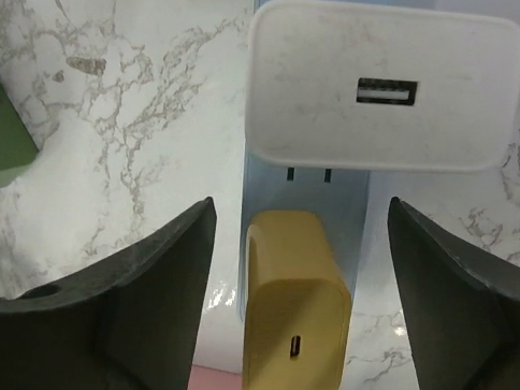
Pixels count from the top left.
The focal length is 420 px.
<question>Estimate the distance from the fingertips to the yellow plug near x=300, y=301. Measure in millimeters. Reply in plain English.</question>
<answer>Something like 47 millimetres.</answer>
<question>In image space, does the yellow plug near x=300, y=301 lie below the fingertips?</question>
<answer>Yes.</answer>
